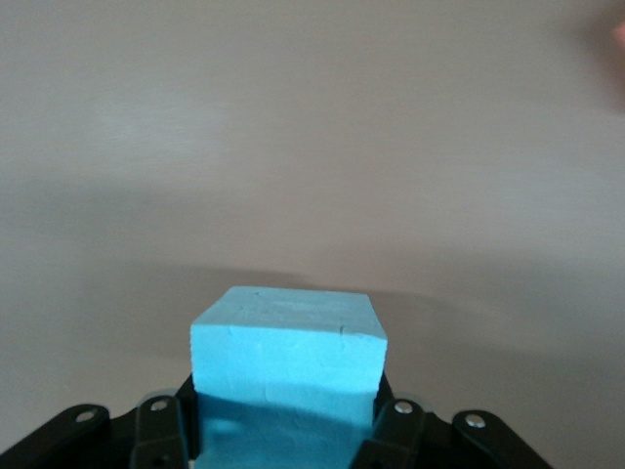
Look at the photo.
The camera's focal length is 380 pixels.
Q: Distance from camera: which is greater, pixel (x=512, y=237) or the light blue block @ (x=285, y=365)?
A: pixel (x=512, y=237)
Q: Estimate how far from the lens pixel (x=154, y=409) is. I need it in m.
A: 0.111
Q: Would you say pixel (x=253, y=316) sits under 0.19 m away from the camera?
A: Yes.
